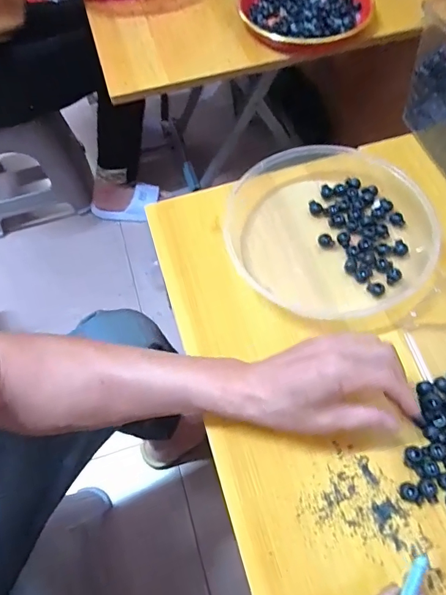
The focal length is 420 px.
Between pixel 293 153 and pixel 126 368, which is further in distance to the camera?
pixel 293 153

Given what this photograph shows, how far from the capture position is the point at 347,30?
667mm

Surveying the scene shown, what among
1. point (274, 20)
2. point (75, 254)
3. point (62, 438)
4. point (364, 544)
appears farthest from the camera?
point (75, 254)

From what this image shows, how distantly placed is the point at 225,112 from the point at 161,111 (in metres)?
0.208

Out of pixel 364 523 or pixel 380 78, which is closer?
pixel 364 523

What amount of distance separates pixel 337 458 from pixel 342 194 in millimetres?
308

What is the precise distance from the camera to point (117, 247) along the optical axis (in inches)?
47.29

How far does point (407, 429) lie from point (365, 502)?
7.7 centimetres

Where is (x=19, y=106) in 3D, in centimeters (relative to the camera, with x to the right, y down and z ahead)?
(-48.1, -45.2, 100.1)

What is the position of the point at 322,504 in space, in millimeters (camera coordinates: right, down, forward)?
(86, 181, 361)

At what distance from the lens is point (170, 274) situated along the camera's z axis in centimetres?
52.4

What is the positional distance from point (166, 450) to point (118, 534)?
0.670 feet

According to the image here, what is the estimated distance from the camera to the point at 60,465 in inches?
17.55

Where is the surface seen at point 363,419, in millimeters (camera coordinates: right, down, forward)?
(114, 99, 334)

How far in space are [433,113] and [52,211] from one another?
956mm

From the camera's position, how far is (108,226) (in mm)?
1179

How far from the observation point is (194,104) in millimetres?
1232

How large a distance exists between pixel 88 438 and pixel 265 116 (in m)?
0.832

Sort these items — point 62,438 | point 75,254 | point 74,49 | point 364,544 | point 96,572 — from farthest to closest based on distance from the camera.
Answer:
1. point 75,254
2. point 74,49
3. point 96,572
4. point 62,438
5. point 364,544

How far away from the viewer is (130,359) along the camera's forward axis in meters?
0.366

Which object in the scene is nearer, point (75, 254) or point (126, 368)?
point (126, 368)

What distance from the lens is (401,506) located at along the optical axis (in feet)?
1.169

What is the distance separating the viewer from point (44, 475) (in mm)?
440
